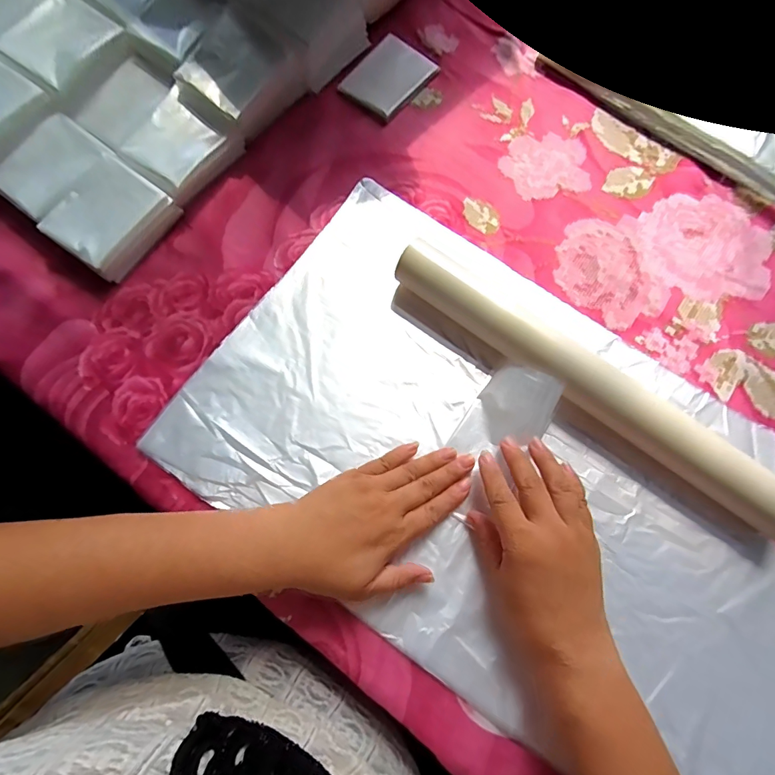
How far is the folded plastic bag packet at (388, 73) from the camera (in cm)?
40.3
